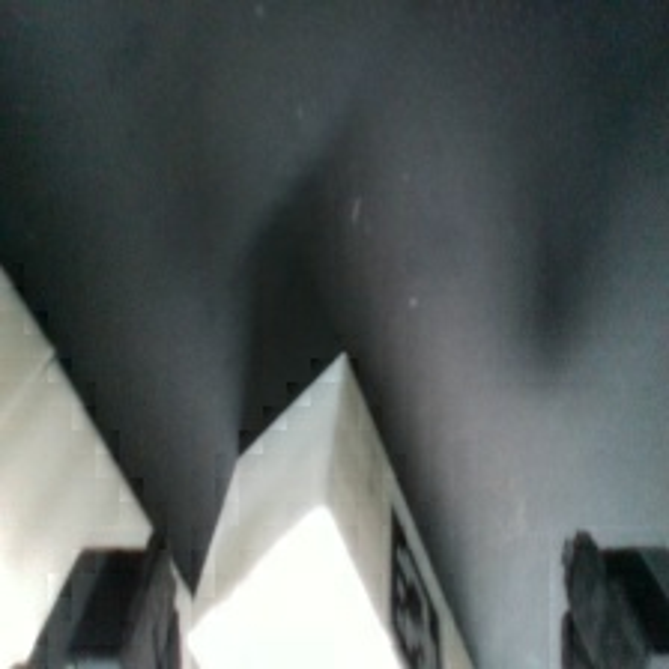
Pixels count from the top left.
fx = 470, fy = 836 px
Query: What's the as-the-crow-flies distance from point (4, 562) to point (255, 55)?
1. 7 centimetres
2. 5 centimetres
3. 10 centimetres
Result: 1
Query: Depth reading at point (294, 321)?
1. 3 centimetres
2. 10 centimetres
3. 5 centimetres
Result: 2
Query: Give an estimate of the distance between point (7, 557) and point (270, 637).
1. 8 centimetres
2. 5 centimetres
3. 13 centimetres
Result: 2
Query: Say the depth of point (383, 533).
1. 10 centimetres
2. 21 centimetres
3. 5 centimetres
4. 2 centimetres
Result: 1
